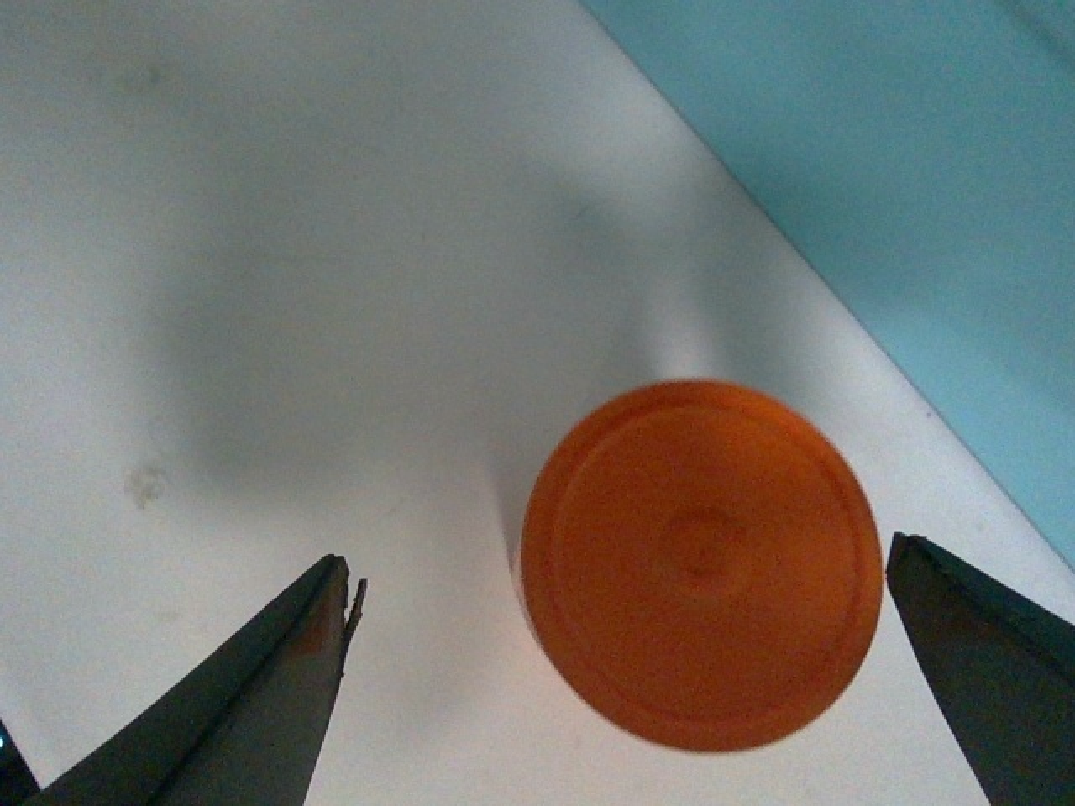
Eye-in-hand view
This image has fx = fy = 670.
How about the orange cylinder at <701, 580>, does it exceed 0.09 m across? (Y/N) N
